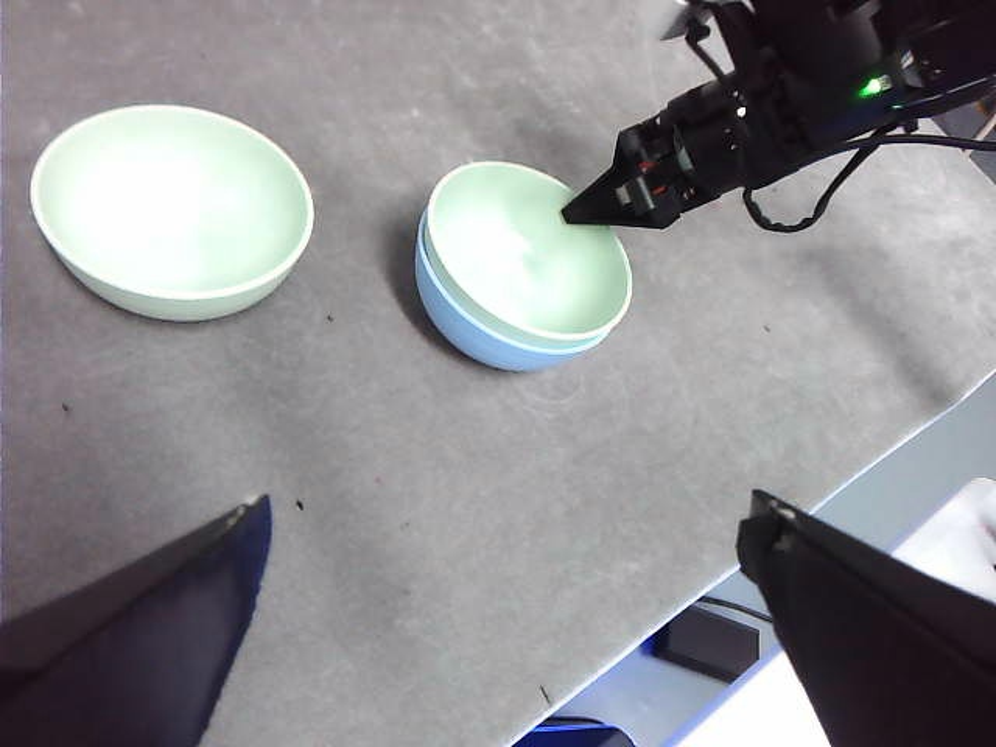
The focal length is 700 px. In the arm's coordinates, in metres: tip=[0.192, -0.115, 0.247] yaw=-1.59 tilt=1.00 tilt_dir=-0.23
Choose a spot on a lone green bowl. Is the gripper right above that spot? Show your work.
Lone green bowl: pixel (171, 212)
Going straight down, the gripper lands at: (342, 727)
Offset right in the image: about -0.139 m
Offset up in the image: about 0.269 m
Image right, in the arm's axes = (cos(yaw), sin(yaw)) = (cos(-1.59), sin(-1.59)) = (-0.019, -1.000)
Image up, in the arm's axes = (-sin(yaw), cos(yaw)) = (1.000, -0.019)
Move = offset right * image right + offset up * image up = -0.139 * (-0.019, -1.000) + 0.269 * (1.000, -0.019) = (0.272, 0.134) m
New position = tip + move = (0.192, -0.115) + (0.272, 0.134) = (0.464, 0.019) m
Distance to move = sqrt(0.272^2 + 0.134^2) = 0.303 m
Lined up (within 0.02 m)? 0.303 >= 0.02, so no
